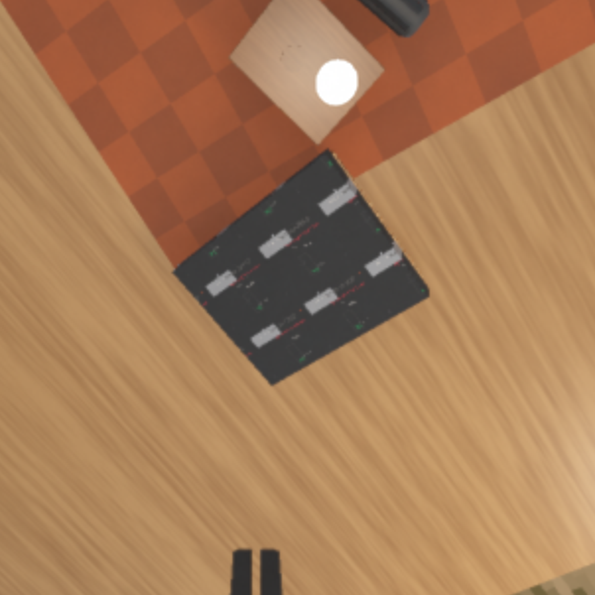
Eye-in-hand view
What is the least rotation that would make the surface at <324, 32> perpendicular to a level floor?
90°
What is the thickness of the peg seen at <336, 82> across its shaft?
21 millimetres
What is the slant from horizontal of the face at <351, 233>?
10°
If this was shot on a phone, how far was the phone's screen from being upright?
70°
